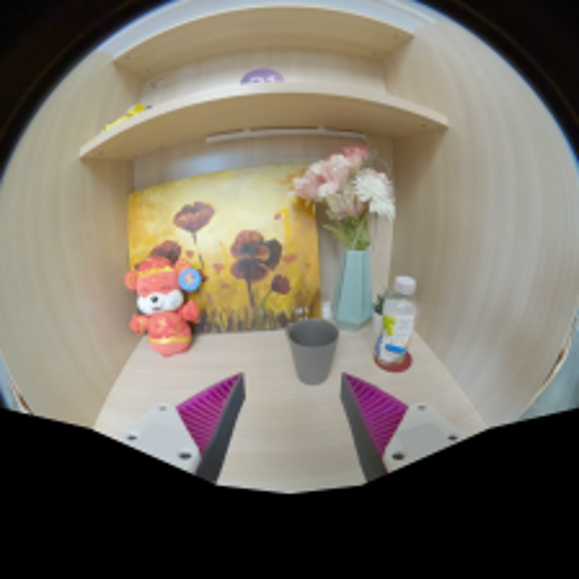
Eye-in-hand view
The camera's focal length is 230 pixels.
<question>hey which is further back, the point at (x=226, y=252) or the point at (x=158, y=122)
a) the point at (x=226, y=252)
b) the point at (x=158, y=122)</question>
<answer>a)</answer>
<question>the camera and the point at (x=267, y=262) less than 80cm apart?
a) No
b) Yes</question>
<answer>b)</answer>
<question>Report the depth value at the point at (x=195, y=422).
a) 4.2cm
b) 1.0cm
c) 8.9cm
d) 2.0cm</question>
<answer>c)</answer>
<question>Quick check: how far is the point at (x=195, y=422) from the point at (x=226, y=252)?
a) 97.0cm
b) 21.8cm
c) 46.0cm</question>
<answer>c)</answer>
